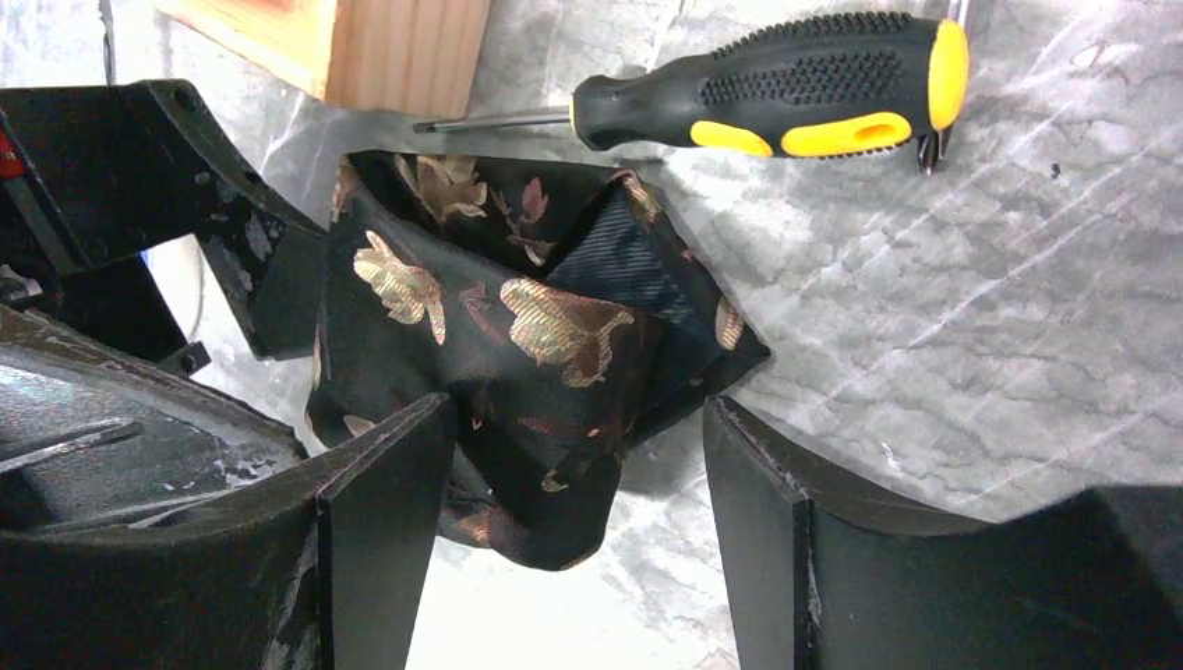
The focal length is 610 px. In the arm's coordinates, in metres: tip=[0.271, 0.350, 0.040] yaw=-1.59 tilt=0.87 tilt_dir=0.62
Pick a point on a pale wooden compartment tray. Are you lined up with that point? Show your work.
Pale wooden compartment tray: at (375, 55)
Where the gripper would land, going straight down: (579, 408)
Gap right in the picture ≈ -0.056 m
Gap up in the picture ≈ 0.087 m
Picture right, in the arm's axes = (cos(yaw), sin(yaw)) = (cos(-1.59), sin(-1.59)) = (-0.019, -1.000)
Picture up, in the arm's axes = (-sin(yaw), cos(yaw)) = (1.000, -0.019)
Move = gap right × picture right + gap up × picture up = -0.056 × (-0.019, -1.000) + 0.087 × (1.000, -0.019) = (0.088, 0.054) m
Target = tip + move = (0.271, 0.350) + (0.088, 0.054) = (0.359, 0.404) m
Length of the move = √(0.088² + 0.054²) = 0.103 m
Lined up (within 0.02 m)? 0.103 ≥ 0.02, so no
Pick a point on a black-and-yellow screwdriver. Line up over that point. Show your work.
Black-and-yellow screwdriver: at (840, 84)
Where the gripper would land, going straight down: (579, 408)
Gap right in the picture ≈ 0.057 m
Gap up in the picture ≈ 0.070 m
Picture right, in the arm's axes = (cos(yaw), sin(yaw)) = (cos(-1.59), sin(-1.59)) = (-0.019, -1.000)
Picture up, in the arm's axes = (-sin(yaw), cos(yaw)) = (1.000, -0.019)
Move = gap right × picture right + gap up × picture up = 0.057 × (-0.019, -1.000) + 0.070 × (1.000, -0.019) = (0.069, -0.058) m
Target = tip + move = (0.271, 0.350) + (0.069, -0.058) = (0.340, 0.292) m
Length of the move = √(0.069² + (-0.058)²) = 0.090 m
Lined up before the move (within 0.02 m)? 0.090 ≥ 0.02, so no
